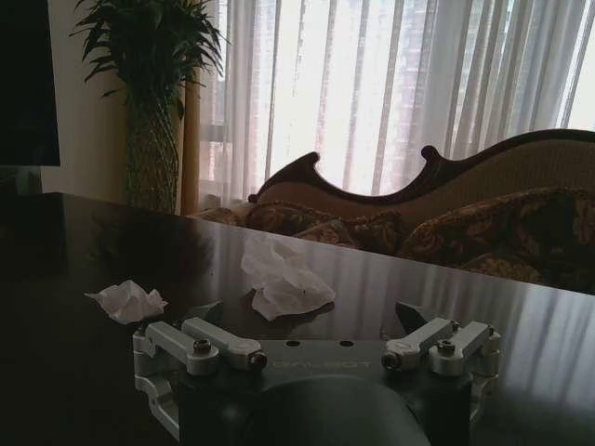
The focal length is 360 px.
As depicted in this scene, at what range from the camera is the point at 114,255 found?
444 millimetres

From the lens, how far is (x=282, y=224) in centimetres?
164.4

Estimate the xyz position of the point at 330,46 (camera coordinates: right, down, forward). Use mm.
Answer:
(230, -1121, 2269)

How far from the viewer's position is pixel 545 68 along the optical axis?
6.207 feet

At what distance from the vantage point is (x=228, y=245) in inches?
20.60

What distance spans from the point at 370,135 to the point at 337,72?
44.5 cm

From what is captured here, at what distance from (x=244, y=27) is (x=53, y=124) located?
4.485 ft

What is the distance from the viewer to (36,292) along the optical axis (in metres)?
0.340

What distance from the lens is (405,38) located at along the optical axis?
2105 mm

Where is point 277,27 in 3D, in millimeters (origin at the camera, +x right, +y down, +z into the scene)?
(-107, -1297, 2365)

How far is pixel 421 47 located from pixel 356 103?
1.552 ft

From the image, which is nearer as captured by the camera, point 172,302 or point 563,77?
point 172,302

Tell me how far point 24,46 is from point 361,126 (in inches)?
76.17

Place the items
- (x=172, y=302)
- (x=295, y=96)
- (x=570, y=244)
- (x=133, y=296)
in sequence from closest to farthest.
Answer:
1. (x=133, y=296)
2. (x=172, y=302)
3. (x=570, y=244)
4. (x=295, y=96)

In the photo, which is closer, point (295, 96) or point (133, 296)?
point (133, 296)

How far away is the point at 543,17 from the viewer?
1.864 m

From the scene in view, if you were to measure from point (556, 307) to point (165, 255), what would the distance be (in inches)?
18.26

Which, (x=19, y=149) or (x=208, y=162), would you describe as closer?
(x=19, y=149)

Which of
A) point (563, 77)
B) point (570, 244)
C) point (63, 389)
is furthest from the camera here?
point (563, 77)

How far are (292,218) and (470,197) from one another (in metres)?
0.771

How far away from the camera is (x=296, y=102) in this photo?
2422 mm

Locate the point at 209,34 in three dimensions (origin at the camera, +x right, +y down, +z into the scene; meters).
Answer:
(-0.471, -1.069, 2.023)

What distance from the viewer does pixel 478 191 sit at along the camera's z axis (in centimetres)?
152.6
